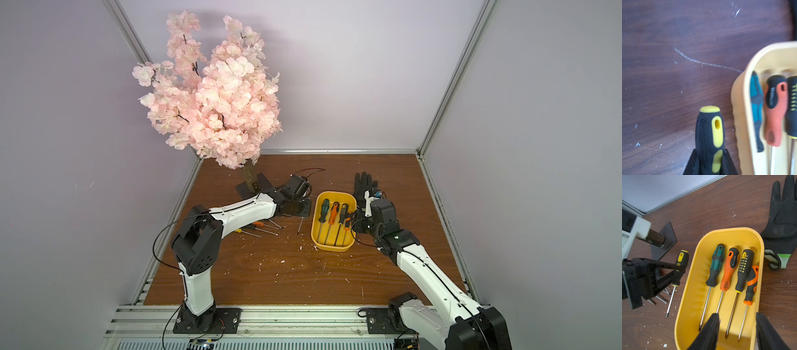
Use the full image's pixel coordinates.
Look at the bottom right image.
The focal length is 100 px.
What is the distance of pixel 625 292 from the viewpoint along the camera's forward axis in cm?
19.8

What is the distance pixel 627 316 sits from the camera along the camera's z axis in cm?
49.7

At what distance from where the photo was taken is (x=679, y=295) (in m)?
0.353

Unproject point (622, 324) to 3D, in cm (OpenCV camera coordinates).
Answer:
(-34.5, 24.0, 50.0)

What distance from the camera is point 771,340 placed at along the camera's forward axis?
0.175 ft

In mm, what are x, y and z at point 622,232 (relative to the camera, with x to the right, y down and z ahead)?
(-135, -45, 196)

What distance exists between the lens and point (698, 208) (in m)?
0.445

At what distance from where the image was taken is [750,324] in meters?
0.189

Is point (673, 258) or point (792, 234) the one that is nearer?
point (792, 234)

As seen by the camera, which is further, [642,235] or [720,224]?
[720,224]

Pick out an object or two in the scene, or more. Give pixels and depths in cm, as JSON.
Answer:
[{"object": "yellow-and-black screwdriver", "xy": [683, 256], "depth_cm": 27.0}]

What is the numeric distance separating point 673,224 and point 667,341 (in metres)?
0.442

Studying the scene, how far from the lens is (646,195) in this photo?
0.629 meters

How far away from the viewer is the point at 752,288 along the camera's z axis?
0.623 ft

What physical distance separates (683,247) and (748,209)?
27.2 centimetres

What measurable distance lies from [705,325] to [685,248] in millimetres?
358

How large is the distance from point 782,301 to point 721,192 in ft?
1.345

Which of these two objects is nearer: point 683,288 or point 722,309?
point 722,309
